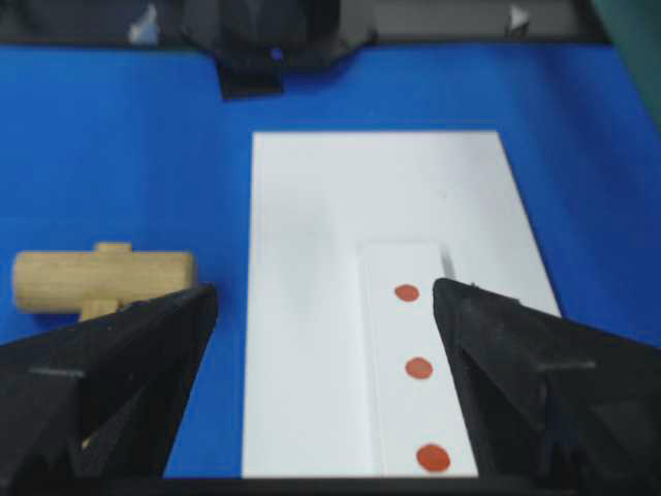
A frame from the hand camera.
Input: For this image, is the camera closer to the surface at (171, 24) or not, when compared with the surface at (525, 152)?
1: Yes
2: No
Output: 2
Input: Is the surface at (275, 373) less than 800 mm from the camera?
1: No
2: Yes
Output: 2
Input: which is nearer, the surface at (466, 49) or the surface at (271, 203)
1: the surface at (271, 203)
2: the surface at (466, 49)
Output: 1
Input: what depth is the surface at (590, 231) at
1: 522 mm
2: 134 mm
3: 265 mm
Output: 1
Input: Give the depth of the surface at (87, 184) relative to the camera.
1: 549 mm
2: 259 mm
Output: 1
